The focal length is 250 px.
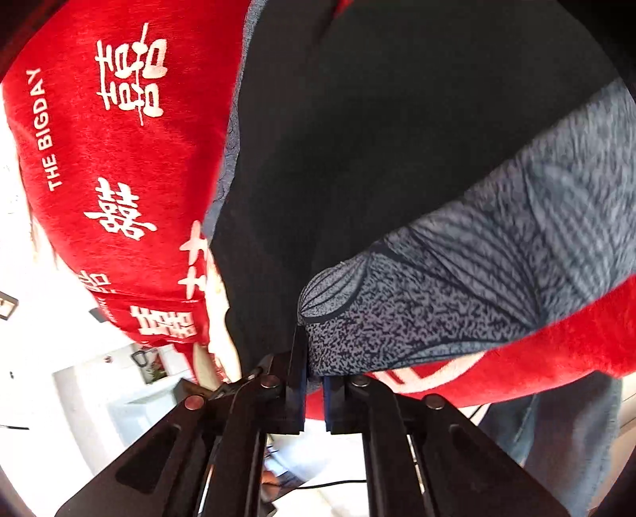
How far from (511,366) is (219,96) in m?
0.468

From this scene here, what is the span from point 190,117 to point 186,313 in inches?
37.76

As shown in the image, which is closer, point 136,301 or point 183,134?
point 183,134

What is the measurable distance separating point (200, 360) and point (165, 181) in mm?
1095

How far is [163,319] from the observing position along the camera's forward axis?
1044mm

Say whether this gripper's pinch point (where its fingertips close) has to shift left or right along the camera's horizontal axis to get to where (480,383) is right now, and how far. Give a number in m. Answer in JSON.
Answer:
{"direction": "right", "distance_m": 0.102}

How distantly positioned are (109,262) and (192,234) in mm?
322

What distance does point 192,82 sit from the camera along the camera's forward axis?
0.254 meters

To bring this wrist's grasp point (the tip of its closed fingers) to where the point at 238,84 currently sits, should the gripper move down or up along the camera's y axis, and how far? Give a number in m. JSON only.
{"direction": "up", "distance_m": 0.269}

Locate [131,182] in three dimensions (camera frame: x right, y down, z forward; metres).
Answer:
(-0.370, -0.177, 0.375)

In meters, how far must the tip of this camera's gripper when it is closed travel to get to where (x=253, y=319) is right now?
0.200

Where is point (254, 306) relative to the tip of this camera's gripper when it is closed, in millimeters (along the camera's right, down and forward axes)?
(-75, 11, 173)

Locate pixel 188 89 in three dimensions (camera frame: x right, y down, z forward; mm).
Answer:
(-191, -275, 262)

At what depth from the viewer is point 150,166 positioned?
0.361 metres

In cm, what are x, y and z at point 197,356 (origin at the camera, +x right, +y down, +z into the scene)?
(-64.9, 48.9, 120.8)

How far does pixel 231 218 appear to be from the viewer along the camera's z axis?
33.7cm

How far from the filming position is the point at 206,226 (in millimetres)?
441

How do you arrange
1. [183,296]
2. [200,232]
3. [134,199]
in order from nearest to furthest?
[134,199], [200,232], [183,296]

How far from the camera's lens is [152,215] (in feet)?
1.511

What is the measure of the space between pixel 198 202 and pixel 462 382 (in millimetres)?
559

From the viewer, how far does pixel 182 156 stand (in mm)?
370

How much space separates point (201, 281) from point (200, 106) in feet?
1.968

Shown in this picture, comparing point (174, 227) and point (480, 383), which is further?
point (174, 227)

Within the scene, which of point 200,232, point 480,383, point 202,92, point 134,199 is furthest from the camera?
point 200,232

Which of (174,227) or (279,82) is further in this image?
(174,227)

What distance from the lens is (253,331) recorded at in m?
0.317

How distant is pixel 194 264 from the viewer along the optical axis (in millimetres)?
689
